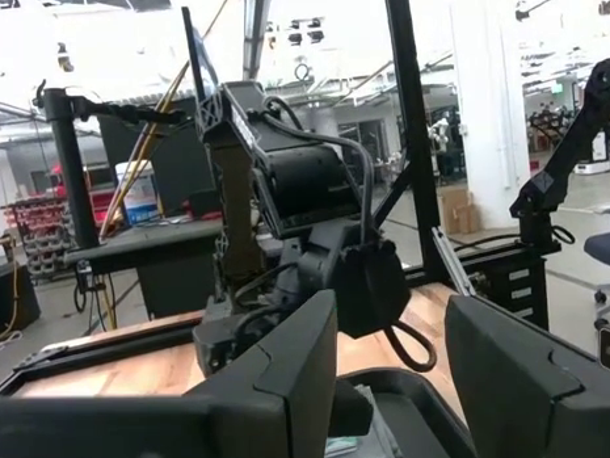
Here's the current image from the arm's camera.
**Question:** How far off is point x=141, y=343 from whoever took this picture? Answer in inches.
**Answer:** 30.1

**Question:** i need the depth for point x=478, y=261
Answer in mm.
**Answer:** 834

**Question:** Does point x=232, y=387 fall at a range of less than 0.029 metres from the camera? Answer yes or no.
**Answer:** no

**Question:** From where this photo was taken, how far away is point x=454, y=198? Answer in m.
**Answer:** 4.112

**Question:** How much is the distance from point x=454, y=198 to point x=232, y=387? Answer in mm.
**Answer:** 4334

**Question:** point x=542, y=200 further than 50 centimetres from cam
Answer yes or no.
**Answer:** yes

